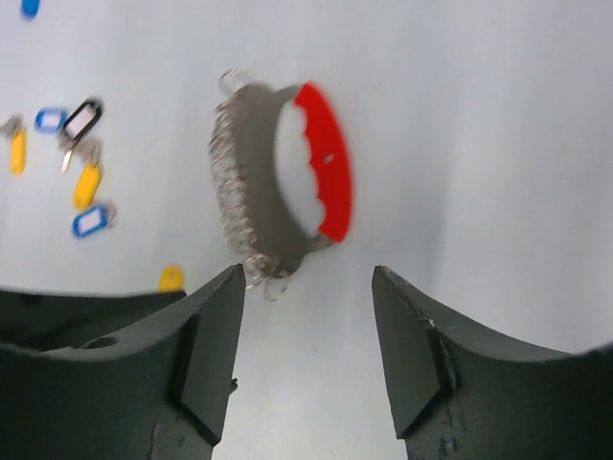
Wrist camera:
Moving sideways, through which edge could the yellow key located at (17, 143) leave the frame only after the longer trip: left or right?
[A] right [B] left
A
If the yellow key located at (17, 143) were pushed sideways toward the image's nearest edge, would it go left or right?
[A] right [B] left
B
